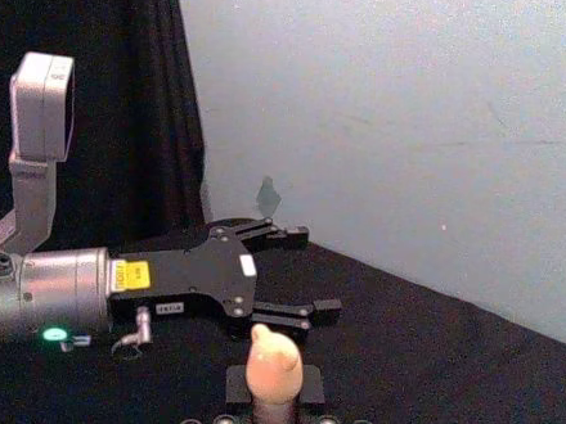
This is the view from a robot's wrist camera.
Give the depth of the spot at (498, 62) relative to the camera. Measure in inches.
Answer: 18.4 in.
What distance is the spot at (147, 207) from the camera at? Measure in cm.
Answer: 96.6 cm.
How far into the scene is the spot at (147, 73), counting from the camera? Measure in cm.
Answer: 89.8 cm.
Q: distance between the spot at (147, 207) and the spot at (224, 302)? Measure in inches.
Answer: 27.1 in.
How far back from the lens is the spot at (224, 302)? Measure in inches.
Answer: 12.6 in.
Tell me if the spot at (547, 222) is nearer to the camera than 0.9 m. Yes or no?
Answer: Yes.
